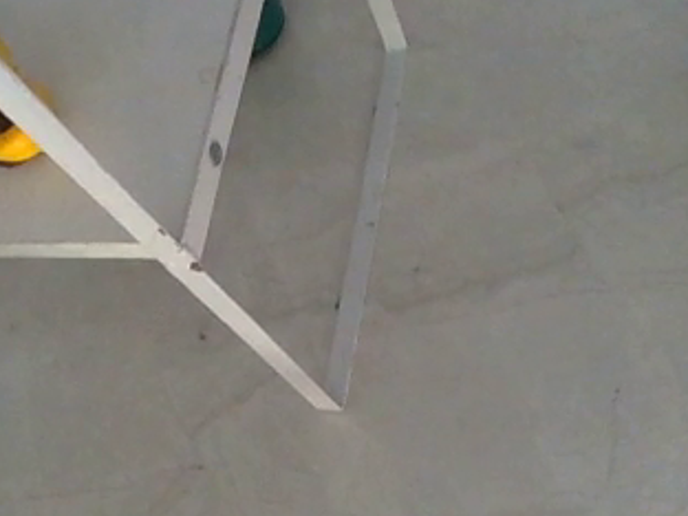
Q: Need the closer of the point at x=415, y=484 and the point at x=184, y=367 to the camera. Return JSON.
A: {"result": "point at x=415, y=484"}
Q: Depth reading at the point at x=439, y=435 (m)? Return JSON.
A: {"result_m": 0.379}
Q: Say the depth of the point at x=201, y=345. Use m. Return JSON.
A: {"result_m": 0.435}
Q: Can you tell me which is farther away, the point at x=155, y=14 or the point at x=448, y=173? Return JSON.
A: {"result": "point at x=448, y=173"}
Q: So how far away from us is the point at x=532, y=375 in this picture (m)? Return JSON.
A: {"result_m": 0.380}
